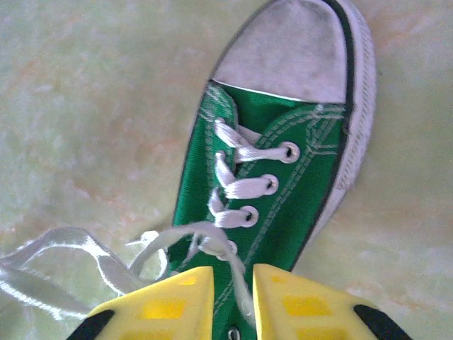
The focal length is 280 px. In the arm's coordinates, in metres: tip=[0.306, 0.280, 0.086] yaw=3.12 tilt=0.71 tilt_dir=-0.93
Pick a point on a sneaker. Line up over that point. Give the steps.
Sneaker: pixel (282, 127)
Going straight down, the gripper lands at: (271, 257)
Error right in the picture ≈ 0.010 m
Error up in the picture ≈ 0.057 m
Picture right, in the arm's axes = (cos(yaw), sin(yaw)) = (cos(3.12), sin(3.12)) = (-1.000, 0.022)
Picture up, in the arm's axes = (-sin(yaw), cos(yaw)) = (-0.022, -1.000)
Move = error right × picture right + error up × picture up = 0.010 × (-1.000, 0.022) + 0.057 × (-0.022, -1.000) = (-0.011, -0.057) m
New position = tip + move = (0.306, 0.280) + (-0.011, -0.057) = (0.295, 0.223) m
Distance to move = √((-0.011)² + (-0.057)²) = 0.058 m
Lined up to begin with (within 0.02 m)? 0.058 ≥ 0.02, so no
